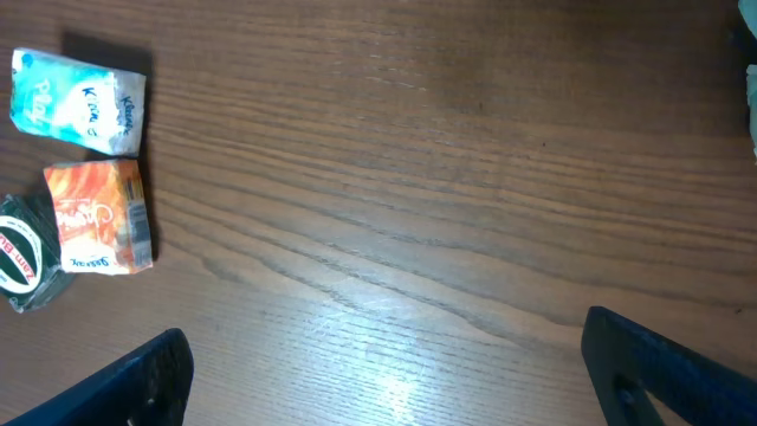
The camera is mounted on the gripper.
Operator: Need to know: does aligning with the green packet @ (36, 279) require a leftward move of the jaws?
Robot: Yes.
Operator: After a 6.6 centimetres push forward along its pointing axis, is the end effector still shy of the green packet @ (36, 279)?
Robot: Yes.
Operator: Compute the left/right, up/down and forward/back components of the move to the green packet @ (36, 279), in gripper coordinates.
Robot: Left: 23.5 centimetres / down: 8.1 centimetres / forward: 14.6 centimetres.
